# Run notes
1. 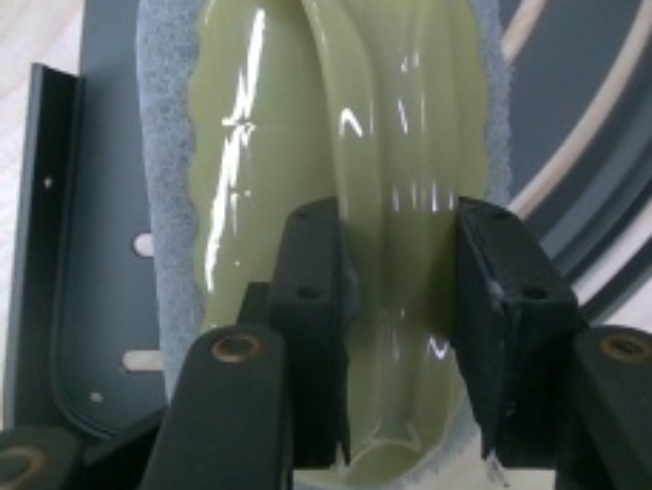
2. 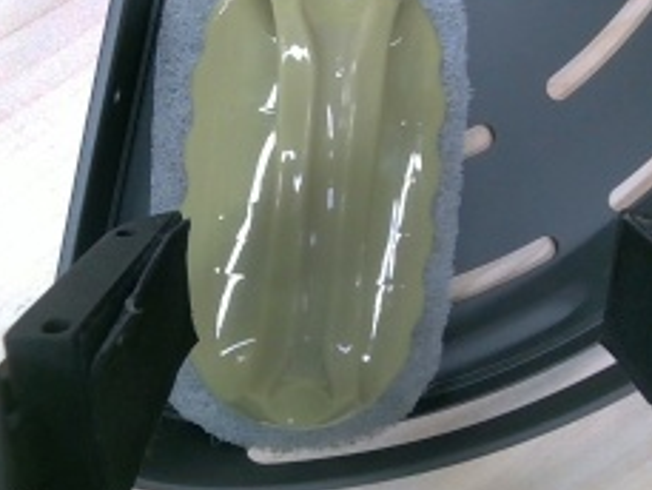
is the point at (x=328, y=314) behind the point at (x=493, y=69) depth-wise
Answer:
No
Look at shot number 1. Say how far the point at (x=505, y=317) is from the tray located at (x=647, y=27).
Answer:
Looks like 185 mm.
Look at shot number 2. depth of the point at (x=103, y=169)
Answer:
Somewhere near 153 mm.
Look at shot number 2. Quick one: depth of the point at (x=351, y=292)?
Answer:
It's 147 mm away.
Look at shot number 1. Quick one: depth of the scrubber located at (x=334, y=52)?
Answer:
The depth is 92 mm.
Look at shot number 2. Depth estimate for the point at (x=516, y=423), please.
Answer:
The camera is 159 mm from the point at (x=516, y=423).
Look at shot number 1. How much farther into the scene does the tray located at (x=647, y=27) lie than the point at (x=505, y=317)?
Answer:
The tray located at (x=647, y=27) is 135 mm farther back.
